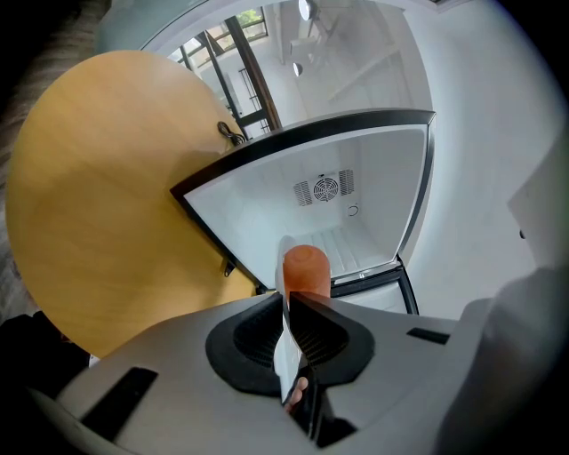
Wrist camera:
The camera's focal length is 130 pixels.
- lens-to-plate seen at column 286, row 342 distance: 316 millimeters.
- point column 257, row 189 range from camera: 412 millimeters.
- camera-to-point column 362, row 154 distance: 334 millimeters.
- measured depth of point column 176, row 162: 229 millimeters.
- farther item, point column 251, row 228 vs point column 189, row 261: Point column 251, row 228.
